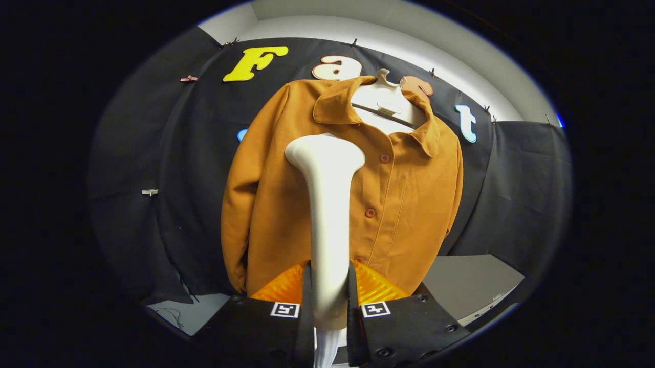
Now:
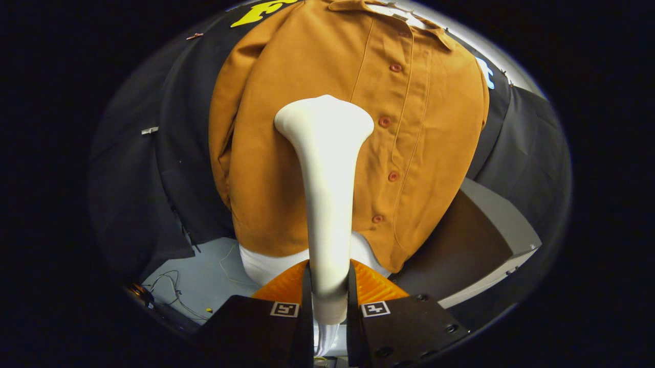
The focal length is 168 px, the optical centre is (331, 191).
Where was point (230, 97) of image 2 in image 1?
[237, 237]
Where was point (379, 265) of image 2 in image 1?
hidden
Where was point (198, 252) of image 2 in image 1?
[197, 301]
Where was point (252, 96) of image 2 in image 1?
[257, 244]
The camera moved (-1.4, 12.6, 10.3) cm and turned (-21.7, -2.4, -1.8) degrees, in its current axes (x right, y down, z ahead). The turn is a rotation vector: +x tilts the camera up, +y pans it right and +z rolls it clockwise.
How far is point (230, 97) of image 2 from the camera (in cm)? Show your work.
In image 1: (237, 237)
Lens distortion: too large to triangulate
Depth ≈ 15.1 cm
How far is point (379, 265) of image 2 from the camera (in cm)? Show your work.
In image 1: hidden, so can't triangulate
Depth ≈ 28.1 cm
